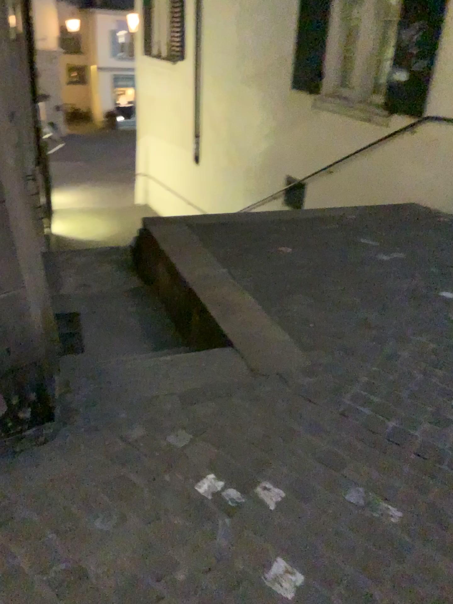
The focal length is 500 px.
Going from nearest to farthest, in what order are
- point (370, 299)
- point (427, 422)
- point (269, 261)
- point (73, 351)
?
point (427, 422)
point (73, 351)
point (370, 299)
point (269, 261)

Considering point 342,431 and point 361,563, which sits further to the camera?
point 342,431

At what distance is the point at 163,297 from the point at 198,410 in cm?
205

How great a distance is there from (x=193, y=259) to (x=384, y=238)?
1699 mm

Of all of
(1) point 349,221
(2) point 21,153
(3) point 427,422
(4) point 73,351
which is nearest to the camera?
(2) point 21,153

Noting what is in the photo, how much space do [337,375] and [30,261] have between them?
1.45m

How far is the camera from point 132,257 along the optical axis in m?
4.83

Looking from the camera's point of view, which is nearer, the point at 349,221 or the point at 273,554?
the point at 273,554

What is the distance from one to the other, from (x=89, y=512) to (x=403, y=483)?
1.07 m

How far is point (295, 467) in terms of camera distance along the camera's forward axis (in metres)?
1.82

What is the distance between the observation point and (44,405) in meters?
1.94

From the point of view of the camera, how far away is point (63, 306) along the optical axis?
3.90 metres

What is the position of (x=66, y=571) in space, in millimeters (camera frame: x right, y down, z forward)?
(-430, 743, 1353)

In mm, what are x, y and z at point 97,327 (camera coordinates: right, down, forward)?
(-942, 238, 3666)

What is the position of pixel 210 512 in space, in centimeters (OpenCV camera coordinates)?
(-5, 69, 160)

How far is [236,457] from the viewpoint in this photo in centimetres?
185

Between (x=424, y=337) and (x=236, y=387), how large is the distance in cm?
115

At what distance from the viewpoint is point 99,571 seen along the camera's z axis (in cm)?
136

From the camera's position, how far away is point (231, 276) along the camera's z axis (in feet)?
11.2

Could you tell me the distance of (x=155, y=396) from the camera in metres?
2.19

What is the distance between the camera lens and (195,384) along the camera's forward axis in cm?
229

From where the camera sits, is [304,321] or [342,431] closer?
[342,431]

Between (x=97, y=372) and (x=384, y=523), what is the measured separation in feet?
4.52
